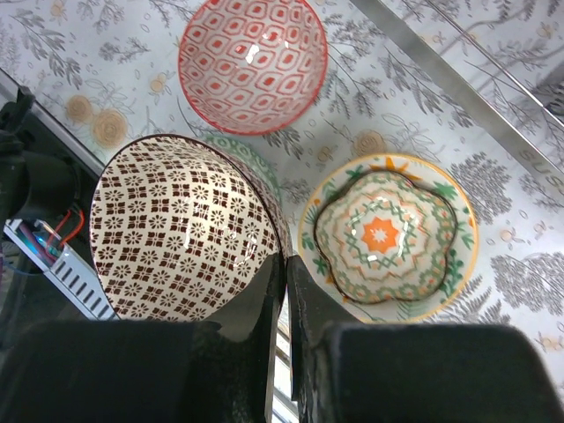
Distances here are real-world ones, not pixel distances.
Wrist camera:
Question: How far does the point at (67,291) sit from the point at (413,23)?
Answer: 42.1 cm

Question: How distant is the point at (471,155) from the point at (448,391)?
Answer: 30.8 cm

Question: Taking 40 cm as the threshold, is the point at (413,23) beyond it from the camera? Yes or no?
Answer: no

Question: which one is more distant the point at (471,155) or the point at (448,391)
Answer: the point at (471,155)

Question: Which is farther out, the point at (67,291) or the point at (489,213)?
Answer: the point at (67,291)

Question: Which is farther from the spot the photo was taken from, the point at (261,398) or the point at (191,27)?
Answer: the point at (191,27)

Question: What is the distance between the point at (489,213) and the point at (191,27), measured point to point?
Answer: 28.9 cm

